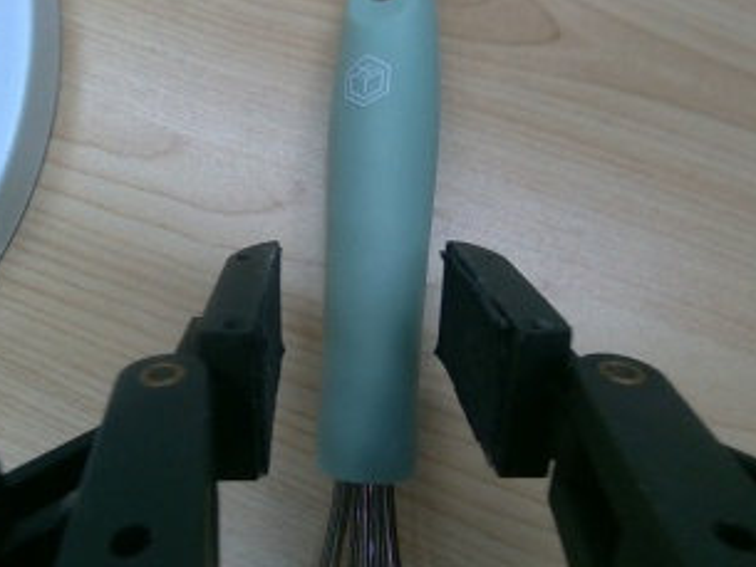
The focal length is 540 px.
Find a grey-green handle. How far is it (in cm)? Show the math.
Pixel: (382, 221)
Endpoints: (325, 225), (429, 229)
Apparent size = sqrt((429 - 325)^2 + (229 - 225)^2) = 104 px
Real size: about 1.9 cm
Depth = focal length * real size / apparent size = 540 * 1.9 / 104 = 9.9 cm
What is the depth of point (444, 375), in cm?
13.5
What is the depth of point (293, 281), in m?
0.136
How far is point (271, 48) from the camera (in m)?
0.139
